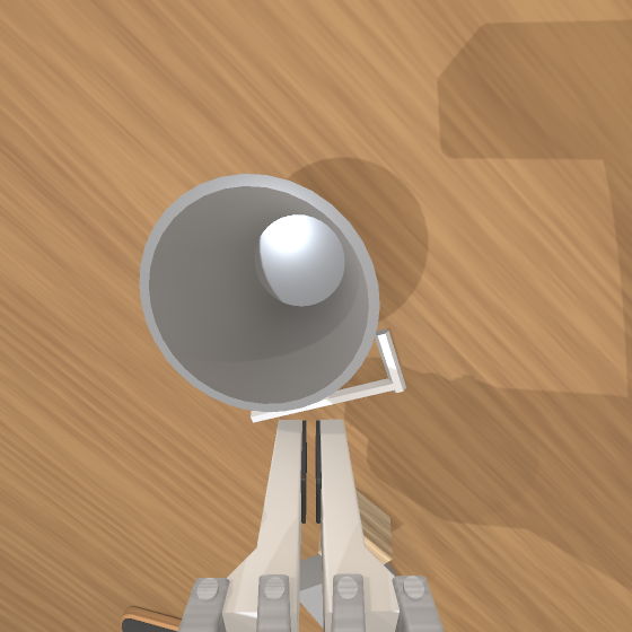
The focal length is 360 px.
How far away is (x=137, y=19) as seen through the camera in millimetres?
150

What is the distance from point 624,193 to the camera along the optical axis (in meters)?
0.147

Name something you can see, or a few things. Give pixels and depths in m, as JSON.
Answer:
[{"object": "hex key", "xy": [359, 391], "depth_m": 0.185}, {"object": "cup", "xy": [259, 292], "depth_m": 0.170}]

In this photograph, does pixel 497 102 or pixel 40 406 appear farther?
pixel 40 406

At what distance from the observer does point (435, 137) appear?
14.9cm

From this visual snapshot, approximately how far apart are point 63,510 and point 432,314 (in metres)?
0.286

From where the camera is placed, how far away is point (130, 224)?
17.9 centimetres

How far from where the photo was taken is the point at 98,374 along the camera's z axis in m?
0.212

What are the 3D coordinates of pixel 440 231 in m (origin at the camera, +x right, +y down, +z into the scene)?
(0.056, -0.038, 0.161)

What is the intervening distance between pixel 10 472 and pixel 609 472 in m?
0.374

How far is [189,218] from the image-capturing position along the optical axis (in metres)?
0.104

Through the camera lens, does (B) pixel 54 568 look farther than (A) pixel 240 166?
Yes

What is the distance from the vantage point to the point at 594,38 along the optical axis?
0.434ft

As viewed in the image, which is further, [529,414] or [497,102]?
[529,414]

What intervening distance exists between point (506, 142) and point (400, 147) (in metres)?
0.043

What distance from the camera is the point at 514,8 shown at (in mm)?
133

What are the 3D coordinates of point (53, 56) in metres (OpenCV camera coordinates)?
(-0.117, -0.116, 0.159)

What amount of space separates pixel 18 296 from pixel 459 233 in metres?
0.238
